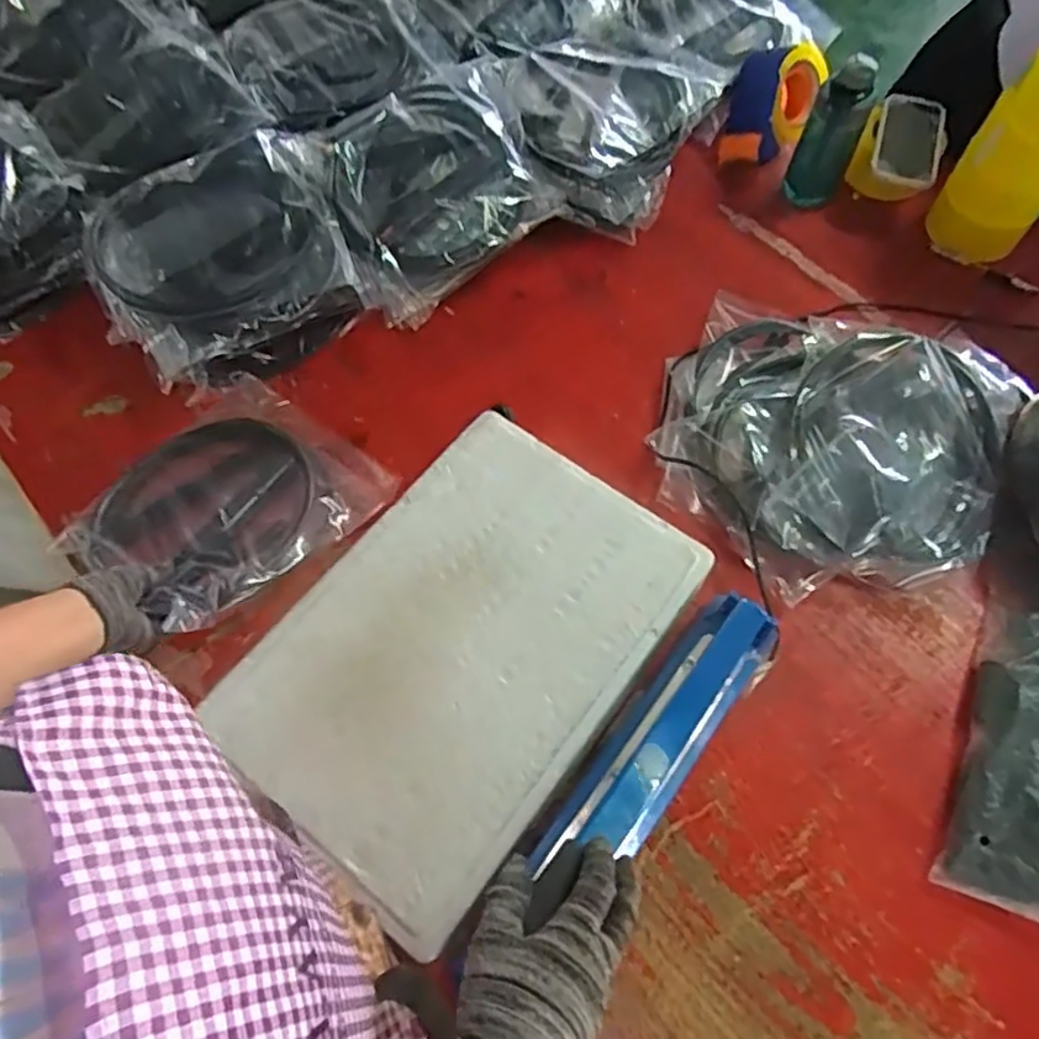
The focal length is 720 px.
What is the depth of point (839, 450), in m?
0.733
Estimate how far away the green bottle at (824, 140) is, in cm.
94.1
